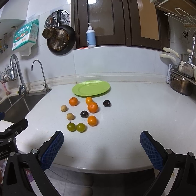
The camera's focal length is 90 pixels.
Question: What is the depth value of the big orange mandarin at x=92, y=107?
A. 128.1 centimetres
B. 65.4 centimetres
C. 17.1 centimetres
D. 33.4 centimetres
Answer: D

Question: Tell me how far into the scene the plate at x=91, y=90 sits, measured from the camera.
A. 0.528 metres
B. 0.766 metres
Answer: A

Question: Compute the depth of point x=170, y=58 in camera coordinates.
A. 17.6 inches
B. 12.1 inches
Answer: A

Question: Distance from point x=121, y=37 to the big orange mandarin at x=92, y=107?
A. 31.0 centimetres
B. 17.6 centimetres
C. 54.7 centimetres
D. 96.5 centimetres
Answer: C

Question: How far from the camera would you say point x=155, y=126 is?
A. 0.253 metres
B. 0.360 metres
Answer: A

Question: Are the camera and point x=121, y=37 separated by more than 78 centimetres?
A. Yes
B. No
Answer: B

